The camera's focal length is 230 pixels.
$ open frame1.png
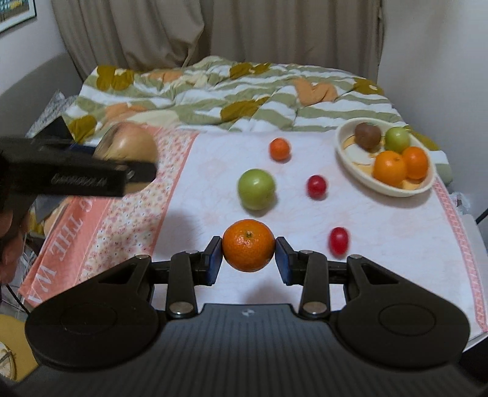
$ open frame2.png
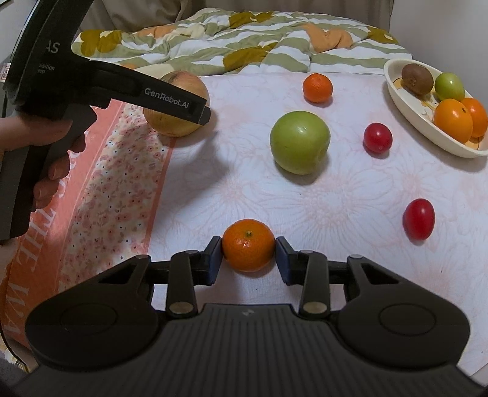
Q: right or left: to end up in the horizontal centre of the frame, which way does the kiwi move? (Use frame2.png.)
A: left
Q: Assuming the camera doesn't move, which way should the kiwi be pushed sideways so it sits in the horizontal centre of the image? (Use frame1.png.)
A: left
